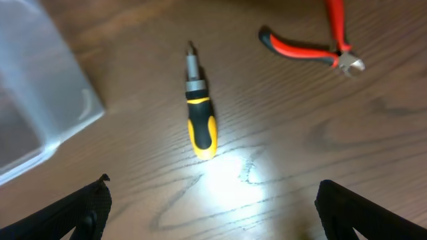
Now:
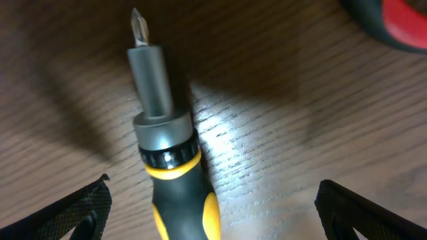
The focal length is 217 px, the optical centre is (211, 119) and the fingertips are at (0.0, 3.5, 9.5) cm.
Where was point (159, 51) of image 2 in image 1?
[195, 57]
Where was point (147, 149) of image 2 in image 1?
[188, 90]
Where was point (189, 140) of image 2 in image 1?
[204, 89]
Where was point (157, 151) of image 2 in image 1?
[191, 91]
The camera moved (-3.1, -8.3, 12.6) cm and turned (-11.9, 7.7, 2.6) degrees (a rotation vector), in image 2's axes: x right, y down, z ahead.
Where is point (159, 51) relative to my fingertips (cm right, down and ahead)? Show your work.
Match in image 1: (195, 57)
Lens distortion: small
Corrected for the turn = (195, 57) rotated by (11.9, -7.7, -2.6) degrees = (158, 4)
Disparity in y = 4 − 51 = -47 px
Pixels from centre = 4 − 119 = -115 px
Depth = (focal length × move down − pixels from centre × move ahead) ÷ disparity = (217 × (-8.3) − (-115) × 12.6) ÷ (-47) = (-1801.1 − (-1449)) ÷ (-47) = -352.1 ÷ (-47) = 7.5 cm
Right of the camera = (x − centre x) × depth ÷ focal length = (159 − 211) × 7.5 ÷ 217 = -1.8 cm
Down from the camera = (y − centre y) × depth ÷ focal length = (51 − 119) × 7.5 ÷ 217 = -2.4 cm
From the fingertips = (right, down, depth) − fingertips = (-1.8, -2.4, 7.5) − (0.0, 3.5, 9.5) = (-1.8, -5.9, -2.0) cm
Between the fingers? no
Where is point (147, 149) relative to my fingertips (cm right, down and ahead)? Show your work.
Match in image 1: (188, 90)
Lens distortion: small
Corrected for the turn = (188, 90) rotated by (11.9, -7.7, -2.6) degrees = (153, 43)
Disparity in y = 43 − 149 = -106 px
Pixels from centre = 43 − 119 = -76 px
Depth = (focal length × move down − pixels from centre × move ahead) ÷ disparity = (217 × (-8.3) − (-76) × 12.6) ÷ (-106) = (-1801.1 − (-957.6)) ÷ (-106) = -843.5 ÷ (-106) = 8.0 cm
Right of the camera = (x − centre x) × depth ÷ focal length = (147 − 211) × 8.0 ÷ 217 = -2.4 cm
Down from the camera = (y − centre y) × depth ÷ focal length = (149 − 119) × 8.0 ÷ 217 = 1.1 cm
From the fingertips = (right, down, depth) − fingertips = (-2.4, 1.1, 8.0) − (0.0, 3.5, 9.5) = (-2.4, -2.4, -1.5) cm
Between the fingers? no
